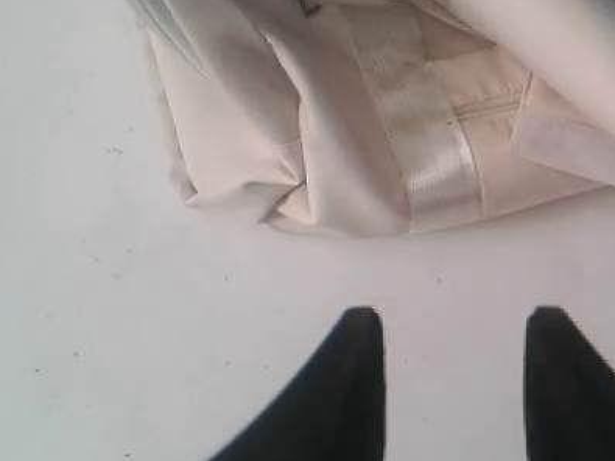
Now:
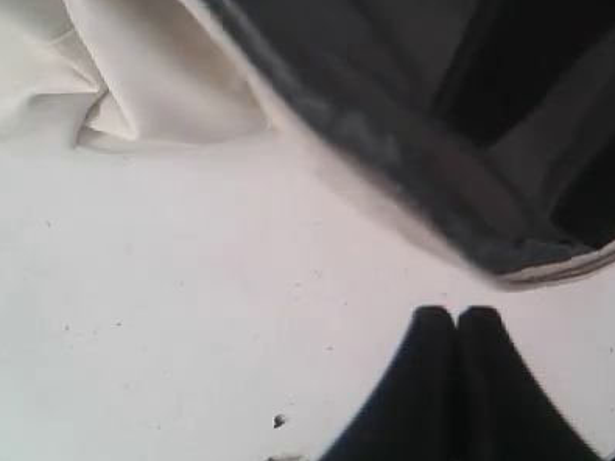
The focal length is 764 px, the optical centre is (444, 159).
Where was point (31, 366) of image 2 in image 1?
[199, 386]
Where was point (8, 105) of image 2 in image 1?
[228, 184]
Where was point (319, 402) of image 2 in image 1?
[412, 460]
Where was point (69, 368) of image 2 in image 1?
[226, 393]
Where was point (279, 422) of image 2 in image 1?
out of view
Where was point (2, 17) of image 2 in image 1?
[251, 126]
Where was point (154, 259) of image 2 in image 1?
[302, 319]
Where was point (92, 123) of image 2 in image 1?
[281, 207]
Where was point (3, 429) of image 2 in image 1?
[171, 431]
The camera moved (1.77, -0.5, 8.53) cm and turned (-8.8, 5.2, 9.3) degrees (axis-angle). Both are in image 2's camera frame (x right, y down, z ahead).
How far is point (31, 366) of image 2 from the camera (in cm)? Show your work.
In image 1: (199, 386)
Lens distortion: small
With the camera's turn undone = (199, 386) rotated by (8.8, -5.2, -9.3) degrees = (162, 310)
Shift in x = 162 - 31 = 131 px
Pixels from centre = 162 - 444 = -282 px
Depth = (focal length * move right - pixels from centre * move ahead) / shift = (764 * 1.77 - (-282) * 8.53) / 131 = (1352.28 - (-2405.46)) / 131 = 3757.74 / 131 = 28.7 cm
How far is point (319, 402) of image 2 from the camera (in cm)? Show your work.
In image 1: (412, 460)
Lens distortion: small
With the camera's turn undone = (412, 460) rotated by (8.8, -5.2, -9.3) degrees = (383, 339)
Shift in x = 383 - 319 = 64 px
Pixels from centre = 383 - 444 = -61 px
Depth = (focal length * move right - pixels from centre * move ahead) / shift = (764 * 1.77 - (-61) * 8.53) / 64 = (1352.28 - (-520.33)) / 64 = 1872.61 / 64 = 29.3 cm
